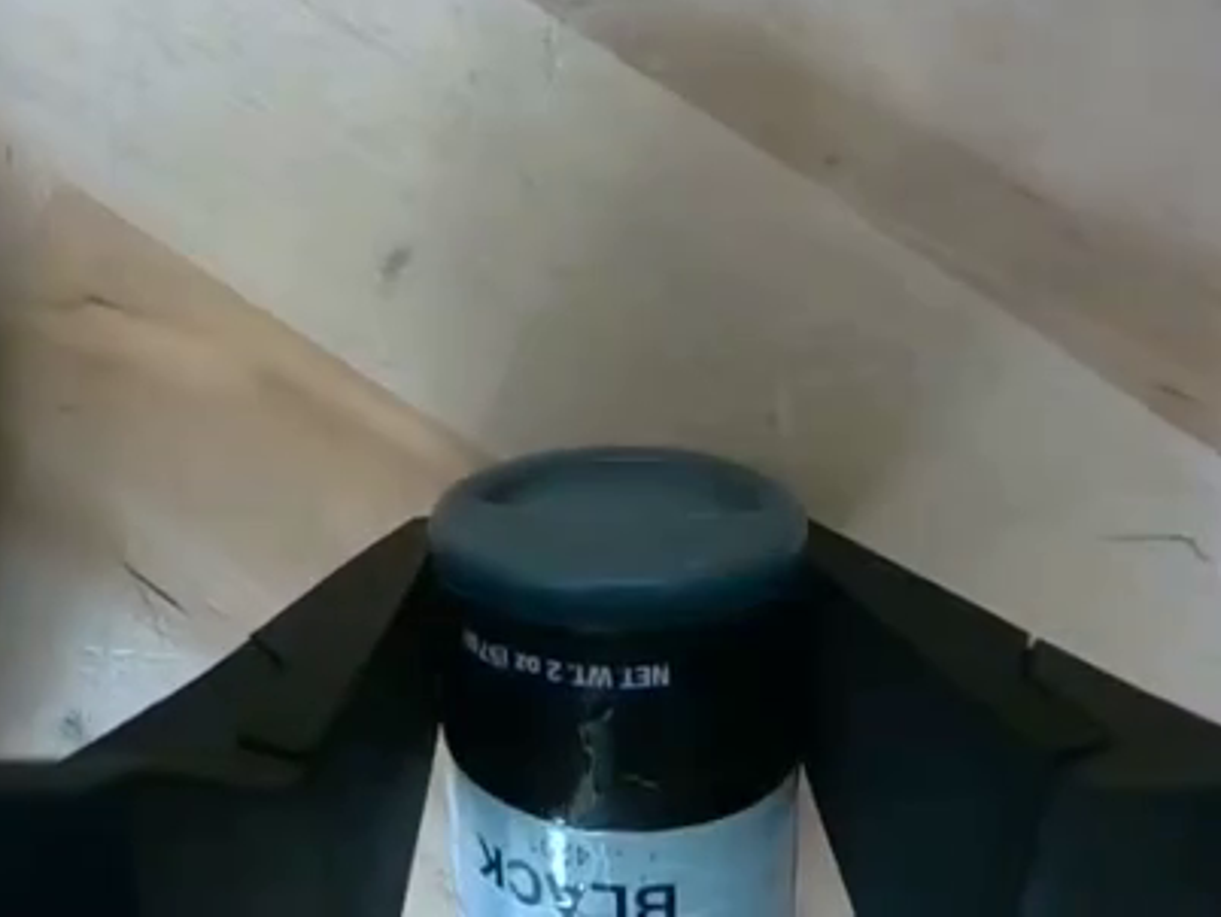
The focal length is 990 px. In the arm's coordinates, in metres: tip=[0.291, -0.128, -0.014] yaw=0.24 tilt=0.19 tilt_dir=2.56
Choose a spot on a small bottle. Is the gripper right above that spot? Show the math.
Small bottle: pixel (615, 554)
Where the gripper would land: (616, 551)
Error right in the image ≈ 0.000 m
Error up in the image ≈ 0.010 m
Image right, in the arm's axes = (cos(yaw), sin(yaw)) = (cos(0.24), sin(0.24)) = (0.971, 0.238)
Image up, in the arm's axes = (-sin(yaw), cos(yaw)) = (-0.238, 0.971)
Move = error right · image right + error up · image up = 0.000 · (0.971, 0.238) + 0.010 · (-0.238, 0.971) = (-0.002, 0.010) m
New position = tip + move = (0.291, -0.128) + (-0.002, 0.010) = (0.289, -0.118) m
Distance to move = √((-0.002)² + 0.010²) = 0.010 m
Lined up (within 0.02 m)? 0.010 < 0.02, so yes
